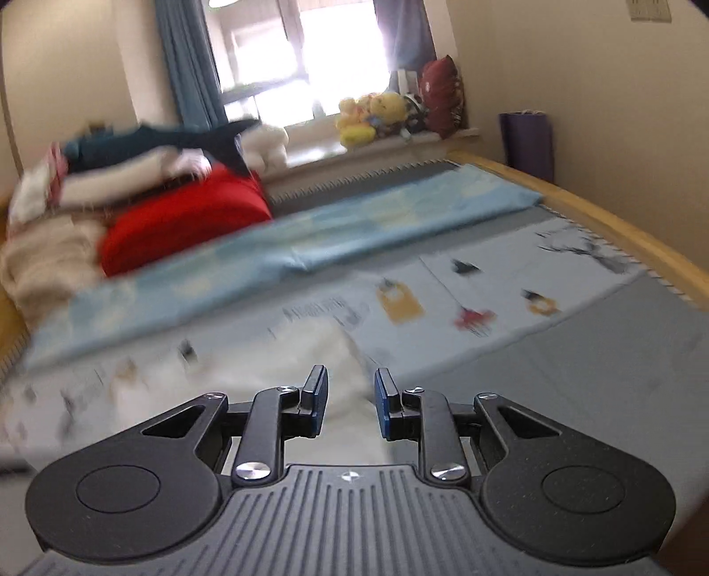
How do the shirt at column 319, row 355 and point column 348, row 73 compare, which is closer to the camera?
the shirt at column 319, row 355
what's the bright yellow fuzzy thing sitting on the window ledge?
a plush toy
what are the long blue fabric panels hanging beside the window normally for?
blocking light and giving privacy
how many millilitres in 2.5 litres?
2500 ml
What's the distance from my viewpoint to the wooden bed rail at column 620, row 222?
588mm
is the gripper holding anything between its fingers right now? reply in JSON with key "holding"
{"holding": false}
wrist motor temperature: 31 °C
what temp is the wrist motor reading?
31 °C
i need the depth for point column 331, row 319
625mm
